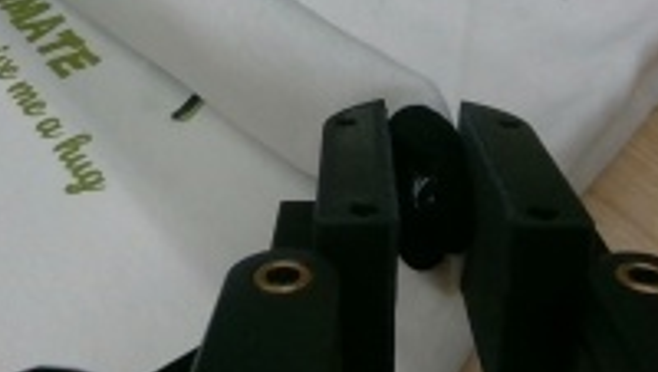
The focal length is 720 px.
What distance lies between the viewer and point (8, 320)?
149 millimetres

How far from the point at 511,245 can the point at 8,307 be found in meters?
0.116

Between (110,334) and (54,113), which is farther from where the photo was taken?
(54,113)

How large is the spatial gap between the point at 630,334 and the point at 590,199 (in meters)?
0.102

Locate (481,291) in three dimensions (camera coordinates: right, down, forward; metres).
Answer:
(0.018, 0.012, 0.085)

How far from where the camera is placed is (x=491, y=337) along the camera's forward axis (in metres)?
0.080

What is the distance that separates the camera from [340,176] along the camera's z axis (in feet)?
0.274

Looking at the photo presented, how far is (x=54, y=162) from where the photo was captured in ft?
0.561

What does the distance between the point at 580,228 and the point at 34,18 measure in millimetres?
173

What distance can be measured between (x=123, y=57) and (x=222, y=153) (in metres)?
0.044

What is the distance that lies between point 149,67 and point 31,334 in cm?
7.1

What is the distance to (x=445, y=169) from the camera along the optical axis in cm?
9.4

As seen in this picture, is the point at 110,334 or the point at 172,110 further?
the point at 172,110

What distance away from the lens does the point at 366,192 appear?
7.9cm

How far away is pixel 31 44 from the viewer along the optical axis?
192 mm

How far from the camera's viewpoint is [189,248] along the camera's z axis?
15.4 cm

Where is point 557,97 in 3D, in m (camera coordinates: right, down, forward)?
(0.046, -0.018, 0.142)

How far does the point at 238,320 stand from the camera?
0.210ft

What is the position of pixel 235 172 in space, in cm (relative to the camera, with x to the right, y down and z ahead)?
(-2.1, -0.3, 16.3)
